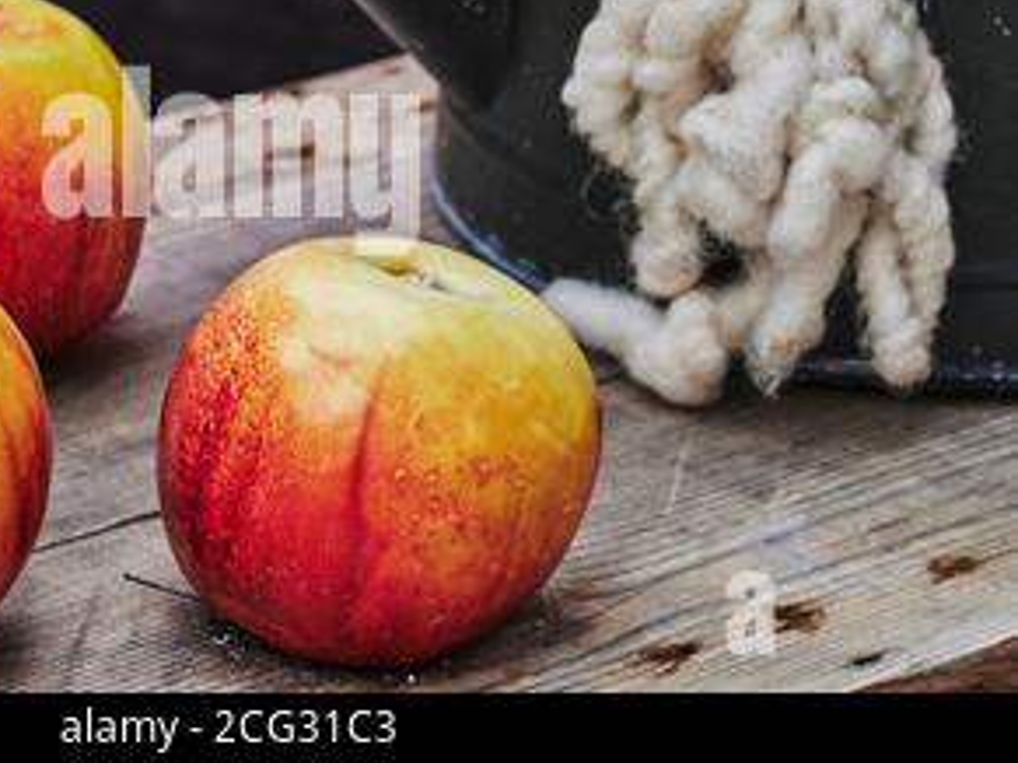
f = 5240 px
1. open gripper how much for the apple at (x=376, y=449)?
a: 71 mm b: 123 mm
a
2. Can you tell how far the apple at (x=376, y=449) is from the camera?
a: 862 mm b: 504 mm
a
